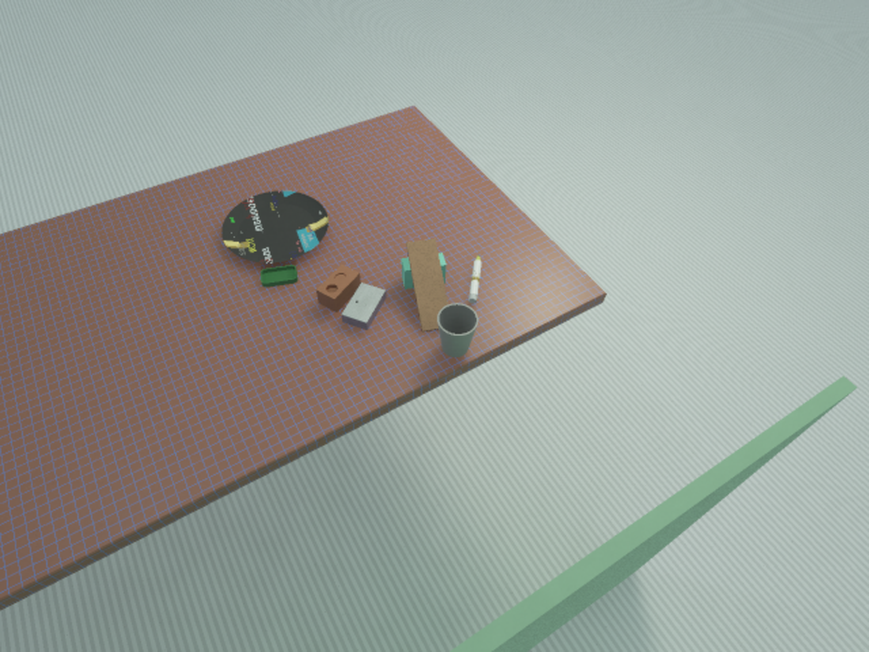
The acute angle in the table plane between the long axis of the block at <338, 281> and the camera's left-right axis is 58°.
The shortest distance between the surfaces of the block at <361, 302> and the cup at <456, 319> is 12.6 centimetres.
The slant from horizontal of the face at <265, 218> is 0°.
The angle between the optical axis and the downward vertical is 37°.
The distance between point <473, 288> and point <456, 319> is 10.3 centimetres.
